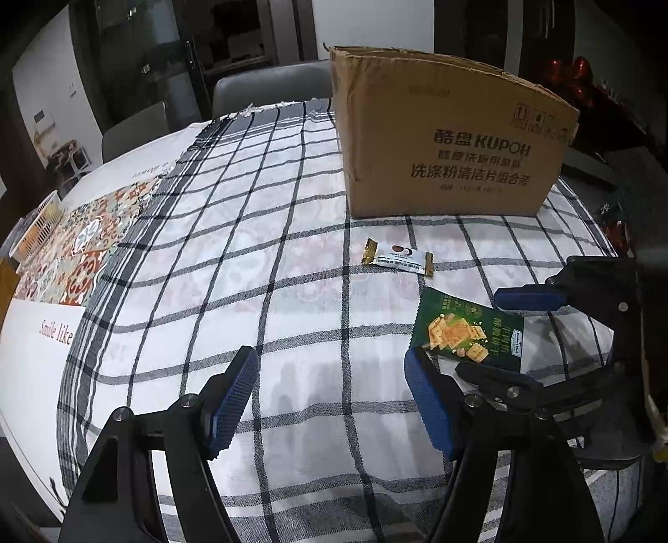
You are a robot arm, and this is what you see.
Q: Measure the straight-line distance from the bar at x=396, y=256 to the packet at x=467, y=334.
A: 82 mm
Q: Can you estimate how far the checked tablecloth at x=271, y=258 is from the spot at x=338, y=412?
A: 138 mm
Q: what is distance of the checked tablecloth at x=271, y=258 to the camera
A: 220 mm
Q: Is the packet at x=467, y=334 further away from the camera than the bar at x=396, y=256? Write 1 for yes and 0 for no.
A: 0
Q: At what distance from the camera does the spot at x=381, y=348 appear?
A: 167 mm
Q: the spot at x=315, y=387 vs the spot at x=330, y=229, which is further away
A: the spot at x=330, y=229
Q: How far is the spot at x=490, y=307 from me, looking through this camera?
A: 175 mm
